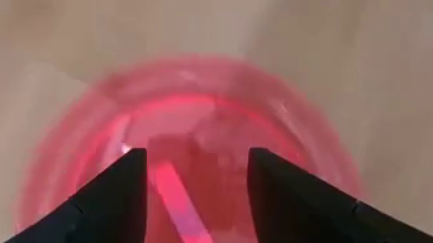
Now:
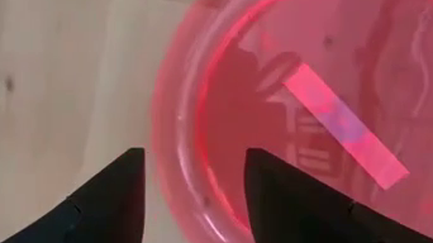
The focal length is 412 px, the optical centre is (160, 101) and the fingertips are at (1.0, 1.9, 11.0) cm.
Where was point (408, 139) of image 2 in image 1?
out of view
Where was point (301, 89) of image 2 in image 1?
[162, 185]
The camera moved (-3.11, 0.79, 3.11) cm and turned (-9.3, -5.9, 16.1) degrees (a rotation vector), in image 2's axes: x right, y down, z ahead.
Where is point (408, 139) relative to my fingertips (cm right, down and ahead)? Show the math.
In image 1: out of view, so can't triangulate
Depth ≈ 16.3 cm
Right of the camera = (x − centre x) × depth ÷ focal length = (408 − 160) × 16.3 ÷ 412 = 9.8 cm
Down from the camera = (y − centre y) × depth ÷ focal length = (139 − 101) × 16.3 ÷ 412 = 1.5 cm
From the fingertips = (right, down, depth) − fingertips = (9.8, 1.5, 16.3) − (1.0, 1.9, 11.0) = (8.8, -0.4, 5.3) cm
Would the fingertips close on that exact spot? no
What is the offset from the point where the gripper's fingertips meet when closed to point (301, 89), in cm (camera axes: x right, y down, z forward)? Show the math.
In image 1: (162, 185)
Lens distortion: small
With the camera's turn undone = (162, 185) rotated by (9.3, 5.9, -16.1) degrees = (217, 109)
Disparity in x = 217 − 301 = -84 px
Pixels from centre = 217 − 160 = 57 px
Depth = (focal length × move right − pixels from centre × move ahead) ÷ disparity = (412 × (-3.11) − 57 × 3.11) ÷ (-84) = (-1281.32 − 177.27) ÷ (-84) = -1458.59 ÷ (-84) = 17.4 cm
Right of the camera = (x − centre x) × depth ÷ focal length = (301 − 160) × 17.4 ÷ 412 = 6.0 cm
Down from the camera = (y − centre y) × depth ÷ focal length = (89 − 101) × 17.4 ÷ 412 = -0.5 cm
From the fingertips = (right, down, depth) − fingertips = (6.0, -0.5, 17.4) − (1.0, 1.9, 11.0) = (5.0, -2.4, 6.4) cm
Would the fingertips close on that exact spot? no
